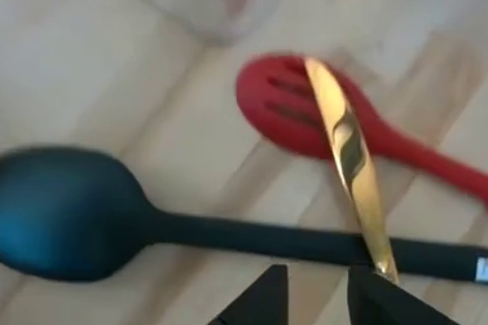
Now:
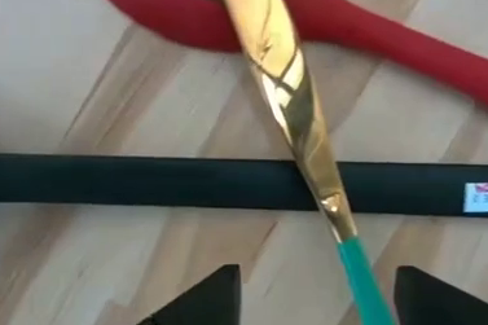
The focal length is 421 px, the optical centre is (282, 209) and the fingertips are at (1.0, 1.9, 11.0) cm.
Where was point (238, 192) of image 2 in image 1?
[321, 252]
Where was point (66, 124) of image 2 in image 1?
[215, 198]
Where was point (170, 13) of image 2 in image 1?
[285, 131]
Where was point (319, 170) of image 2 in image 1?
[377, 241]
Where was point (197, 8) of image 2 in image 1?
[305, 133]
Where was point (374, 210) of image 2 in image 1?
[413, 271]
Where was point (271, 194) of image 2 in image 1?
[343, 254]
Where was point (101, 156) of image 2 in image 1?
[234, 220]
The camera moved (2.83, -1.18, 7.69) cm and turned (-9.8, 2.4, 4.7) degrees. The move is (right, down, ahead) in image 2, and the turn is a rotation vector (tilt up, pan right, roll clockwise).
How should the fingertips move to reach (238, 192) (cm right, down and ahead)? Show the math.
In image 1: (321, 252)
Lens distortion: small
Corrected for the turn = (321, 252) rotated by (9.8, -2.4, -4.7) degrees = (304, 177)
Parallax in x = 304 - 238 = 66 px
Pixels from centre = 304 - 282 = 22 px
Depth = (focal length * move right - pixels from centre * move ahead) / parallax = (421 * 2.83 - 22 * 7.69) / 66 = (1191.43 - 169.18) / 66 = 1022.25 / 66 = 15.5 cm
Right of the camera = (x - centre x) * depth / focal length = (238 - 282) * 15.5 / 421 = -1.6 cm
Down from the camera = (y - centre y) * depth / focal length = (192 - 209) * 15.5 / 421 = -0.6 cm
From the fingertips = (right, down, depth) - fingertips = (-1.6, -0.6, 15.5) - (1.0, 1.9, 11.0) = (-2.6, -2.5, 4.5) cm
Would the fingertips close on that exact spot? no
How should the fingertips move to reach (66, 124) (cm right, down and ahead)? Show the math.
In image 1: (215, 198)
Lens distortion: small
Corrected for the turn = (215, 198) rotated by (9.8, -2.4, -4.7) degrees = (192, 131)
Parallax in x = 192 - 66 = 126 px
Pixels from centre = 192 - 282 = -90 px
Depth = (focal length * move right - pixels from centre * move ahead) / parallax = (421 * 2.83 - (-90) * 7.69) / 126 = (1191.43 - (-692.1)) / 126 = 1883.53 / 126 = 14.9 cm
Right of the camera = (x - centre x) * depth / focal length = (66 - 282) * 14.9 / 421 = -7.6 cm
Down from the camera = (y - centre y) * depth / focal length = (124 - 209) * 14.9 / 421 = -3.0 cm
From the fingertips = (right, down, depth) - fingertips = (-7.6, -3.0, 14.9) - (1.0, 1.9, 11.0) = (-8.6, -4.9, 3.9) cm
Would the fingertips close on that exact spot? no
